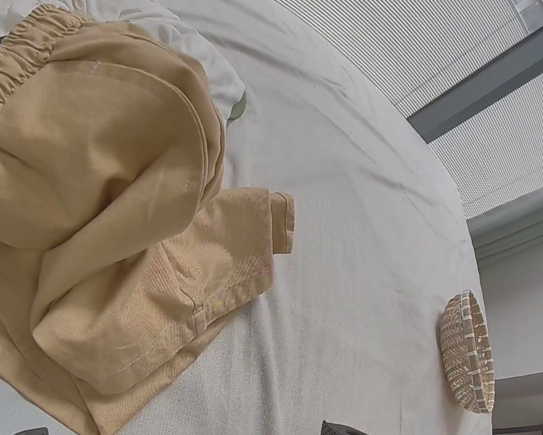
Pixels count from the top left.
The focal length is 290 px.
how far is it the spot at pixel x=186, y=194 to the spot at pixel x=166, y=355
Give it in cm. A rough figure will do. 13 centimeters
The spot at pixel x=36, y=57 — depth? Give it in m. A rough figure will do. 0.10 meters
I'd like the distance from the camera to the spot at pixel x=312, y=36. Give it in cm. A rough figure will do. 98 centimeters
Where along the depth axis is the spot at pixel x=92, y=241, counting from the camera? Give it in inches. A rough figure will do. 5 inches
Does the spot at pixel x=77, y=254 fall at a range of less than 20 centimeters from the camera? yes
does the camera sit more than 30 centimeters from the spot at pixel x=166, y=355 no
